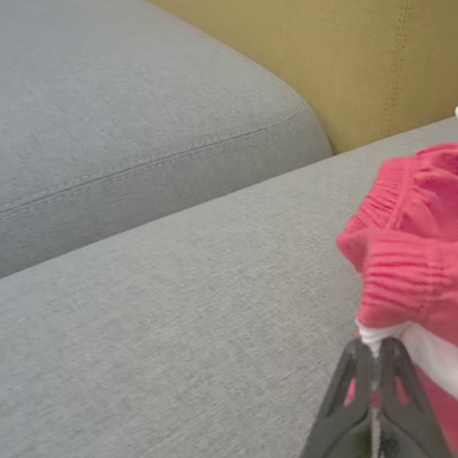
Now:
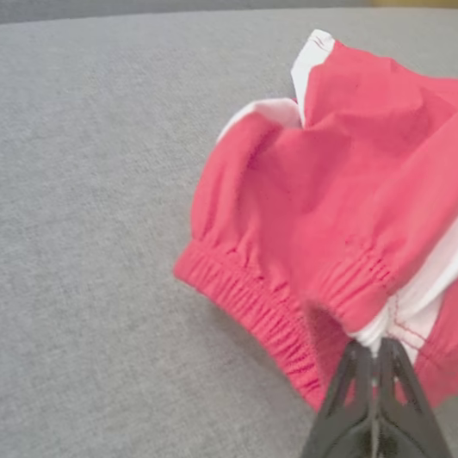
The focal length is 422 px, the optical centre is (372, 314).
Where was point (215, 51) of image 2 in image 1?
[106, 353]
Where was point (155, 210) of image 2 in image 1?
out of view
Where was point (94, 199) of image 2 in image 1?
out of view
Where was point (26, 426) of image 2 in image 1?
out of view
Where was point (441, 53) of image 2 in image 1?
hidden
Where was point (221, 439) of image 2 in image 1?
out of view
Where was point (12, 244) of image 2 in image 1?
out of view
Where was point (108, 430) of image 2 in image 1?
out of view
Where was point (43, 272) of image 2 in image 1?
out of view
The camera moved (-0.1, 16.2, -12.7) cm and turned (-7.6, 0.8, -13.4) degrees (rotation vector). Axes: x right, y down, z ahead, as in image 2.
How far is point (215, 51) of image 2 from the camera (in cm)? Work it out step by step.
Same point in image 1: (106, 353)
Lens distortion: too large to triangulate
Depth ≈ 30.7 cm
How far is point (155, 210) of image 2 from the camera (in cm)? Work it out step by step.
Same point in image 1: out of view, so can't triangulate
Depth ≈ 21.8 cm
